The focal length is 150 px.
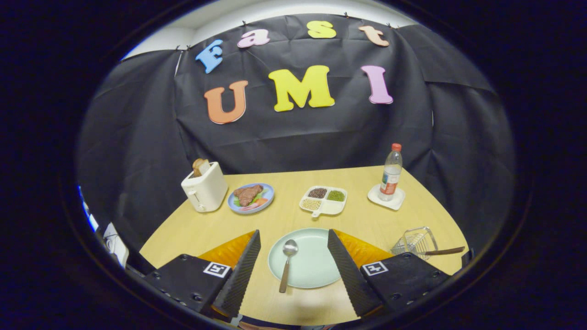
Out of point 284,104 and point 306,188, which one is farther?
point 284,104

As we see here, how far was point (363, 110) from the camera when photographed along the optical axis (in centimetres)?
76.8

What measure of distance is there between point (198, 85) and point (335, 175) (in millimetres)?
1144

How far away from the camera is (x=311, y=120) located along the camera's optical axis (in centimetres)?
82.4

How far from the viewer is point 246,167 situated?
3.103 ft

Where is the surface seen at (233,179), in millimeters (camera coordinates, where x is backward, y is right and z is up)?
(-778, -361, -70)

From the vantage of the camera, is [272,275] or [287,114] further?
[287,114]

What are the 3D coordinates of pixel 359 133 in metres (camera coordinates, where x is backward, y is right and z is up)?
(-0.838, 0.382, 0.249)

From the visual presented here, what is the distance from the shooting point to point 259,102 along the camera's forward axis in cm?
77.8

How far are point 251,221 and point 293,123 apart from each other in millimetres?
647

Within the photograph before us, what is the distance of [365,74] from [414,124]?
1.647 feet

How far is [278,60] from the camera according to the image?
653 mm

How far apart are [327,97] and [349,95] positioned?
0.453 feet

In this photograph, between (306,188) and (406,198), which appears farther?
(306,188)

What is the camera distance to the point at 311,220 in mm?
447

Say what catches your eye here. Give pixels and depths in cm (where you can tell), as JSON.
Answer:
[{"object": "cream toaster", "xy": [204, 188], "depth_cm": 45.8}, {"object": "pale green plate", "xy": [317, 266], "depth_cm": 26.9}, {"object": "wire cutlery holder", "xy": [415, 240]}, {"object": "dark-handled utensil", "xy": [442, 251]}, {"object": "plastic bottle", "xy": [390, 173], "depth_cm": 41.9}, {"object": "metal spoon", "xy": [287, 261], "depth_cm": 28.1}]

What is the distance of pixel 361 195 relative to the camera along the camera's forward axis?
0.535 meters

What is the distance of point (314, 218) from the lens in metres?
0.450
